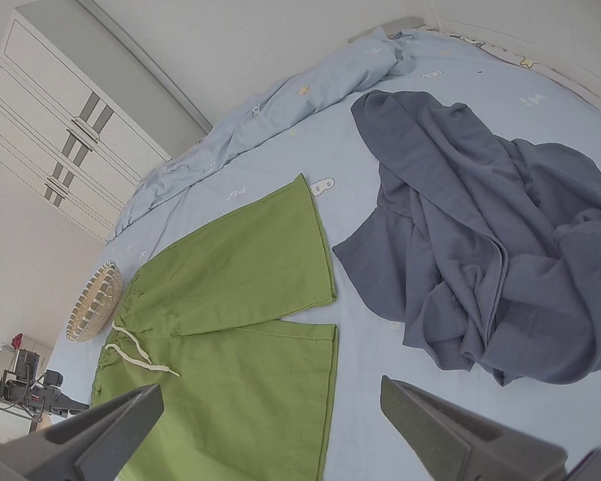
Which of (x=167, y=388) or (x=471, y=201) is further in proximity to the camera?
(x=167, y=388)

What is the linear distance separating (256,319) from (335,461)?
173mm

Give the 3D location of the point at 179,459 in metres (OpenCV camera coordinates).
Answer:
(-0.132, 0.250, 0.177)

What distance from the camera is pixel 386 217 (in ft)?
0.934

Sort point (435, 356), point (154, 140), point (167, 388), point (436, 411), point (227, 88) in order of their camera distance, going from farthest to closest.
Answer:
1. point (227, 88)
2. point (154, 140)
3. point (167, 388)
4. point (435, 356)
5. point (436, 411)

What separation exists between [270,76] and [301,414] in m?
1.755

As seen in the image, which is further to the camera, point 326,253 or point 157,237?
point 157,237

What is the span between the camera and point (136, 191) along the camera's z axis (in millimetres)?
1151

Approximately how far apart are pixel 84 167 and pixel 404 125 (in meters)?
2.038

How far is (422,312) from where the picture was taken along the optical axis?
16.6cm

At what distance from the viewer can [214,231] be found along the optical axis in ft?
1.508

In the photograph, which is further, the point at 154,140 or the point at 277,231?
the point at 154,140

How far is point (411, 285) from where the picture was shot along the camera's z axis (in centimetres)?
19.7

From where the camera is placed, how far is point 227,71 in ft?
4.530

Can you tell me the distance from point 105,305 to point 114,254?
56.9 cm

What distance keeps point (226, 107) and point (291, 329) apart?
178.4 cm

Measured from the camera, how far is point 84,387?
1.215 feet

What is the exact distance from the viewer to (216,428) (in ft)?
0.648

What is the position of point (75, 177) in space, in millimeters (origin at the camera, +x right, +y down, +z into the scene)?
(-1760, -573, 1364)

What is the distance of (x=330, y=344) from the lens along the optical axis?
215mm

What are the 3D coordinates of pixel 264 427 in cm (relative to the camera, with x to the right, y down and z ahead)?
(-3.0, 18.1, 18.5)

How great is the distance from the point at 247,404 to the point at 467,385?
0.680ft

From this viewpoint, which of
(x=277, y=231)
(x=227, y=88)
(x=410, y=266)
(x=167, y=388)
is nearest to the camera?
(x=410, y=266)
